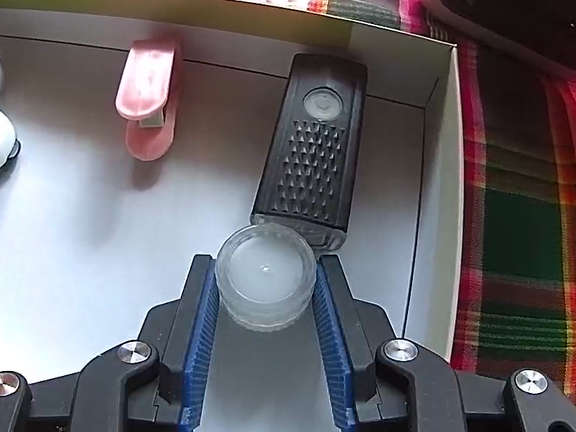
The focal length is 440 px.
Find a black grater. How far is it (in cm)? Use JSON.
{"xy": [305, 190], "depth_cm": 12.4}
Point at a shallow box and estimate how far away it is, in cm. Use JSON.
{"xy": [45, 264], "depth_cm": 13.2}
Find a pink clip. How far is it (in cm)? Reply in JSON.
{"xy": [147, 91], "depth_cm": 14.1}
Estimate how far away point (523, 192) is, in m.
0.150
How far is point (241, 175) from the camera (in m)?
0.151
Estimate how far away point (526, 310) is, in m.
0.124
